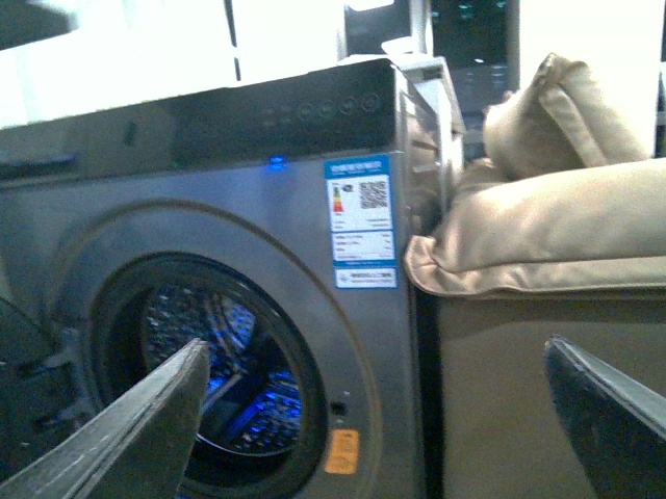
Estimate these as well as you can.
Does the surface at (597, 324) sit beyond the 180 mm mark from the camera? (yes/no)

Yes

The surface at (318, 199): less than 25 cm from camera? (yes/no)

No

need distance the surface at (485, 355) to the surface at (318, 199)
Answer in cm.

22.6 cm

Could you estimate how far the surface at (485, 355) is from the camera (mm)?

411 mm

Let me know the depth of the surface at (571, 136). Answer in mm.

575 mm

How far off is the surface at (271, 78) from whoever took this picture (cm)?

39.6 cm

